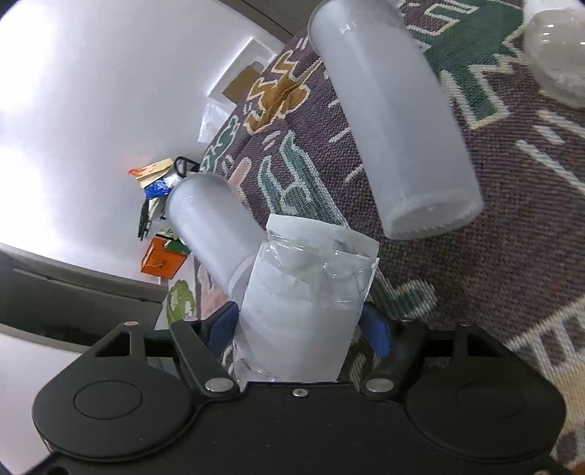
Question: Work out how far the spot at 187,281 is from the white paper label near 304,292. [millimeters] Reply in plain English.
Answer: Going straight from the spot at 187,281 to the white paper label near 304,292 covers 2309 mm.

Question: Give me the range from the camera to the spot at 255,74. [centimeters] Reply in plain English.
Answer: The camera sees the spot at 255,74 at a depth of 136.2 cm.

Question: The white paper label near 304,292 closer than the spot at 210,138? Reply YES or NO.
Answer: YES.

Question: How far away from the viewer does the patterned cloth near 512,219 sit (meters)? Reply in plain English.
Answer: From the lens, the patterned cloth near 512,219 is about 0.115 m away.

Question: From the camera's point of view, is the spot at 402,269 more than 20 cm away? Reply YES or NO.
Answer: NO.

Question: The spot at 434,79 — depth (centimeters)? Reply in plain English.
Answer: Seen from the camera, the spot at 434,79 lies at a depth of 12.6 cm.

